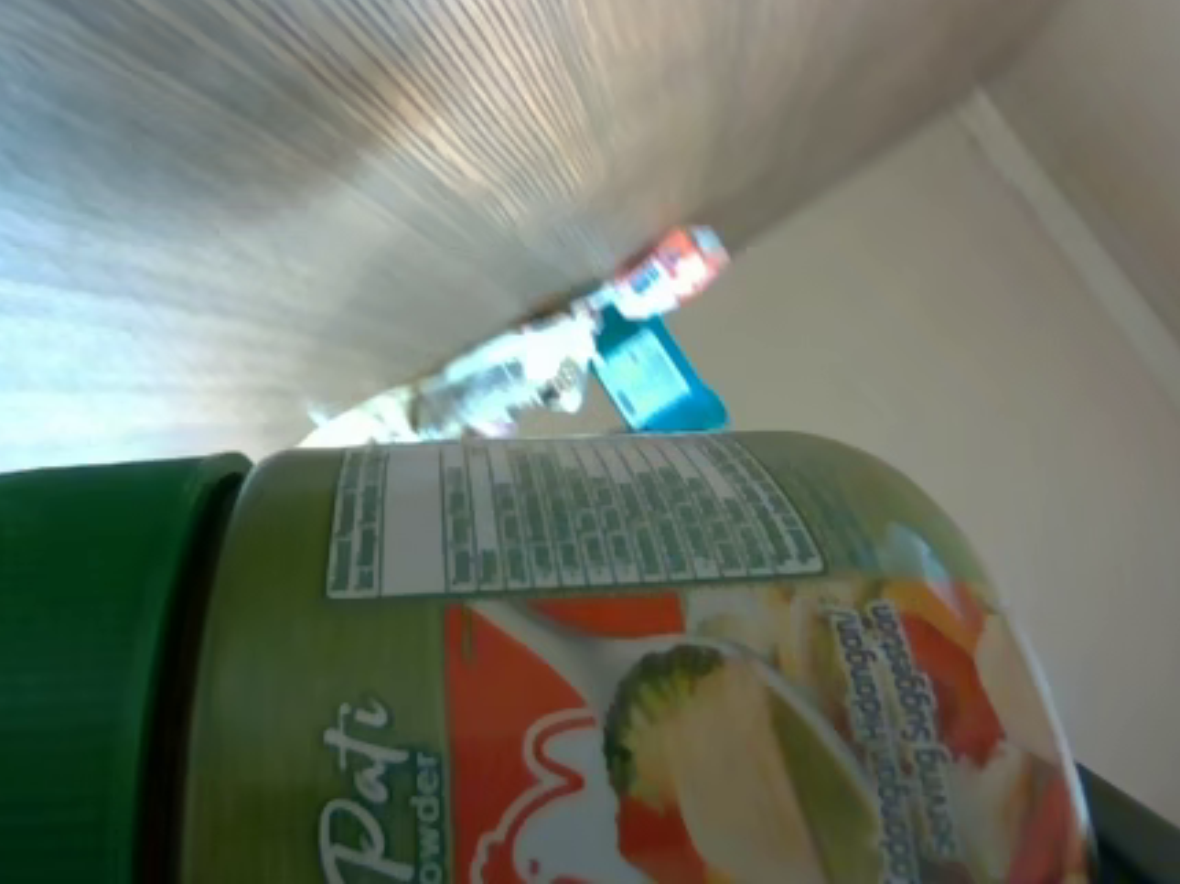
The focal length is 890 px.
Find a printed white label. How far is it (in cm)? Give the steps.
Pixel: (528, 531)
Opposite edges: (336, 522), (791, 507)
Size in pixels = sqrt((791 - 336)**2 + (522 - 507)**2) = 455 px
Physical size ~ 3.7 cm
Depth = focal length * physical size / size in pixels = 890 * 3.7 / 455 = 7.2 cm
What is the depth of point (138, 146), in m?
0.18
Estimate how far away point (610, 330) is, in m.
0.63
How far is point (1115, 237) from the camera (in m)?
0.76
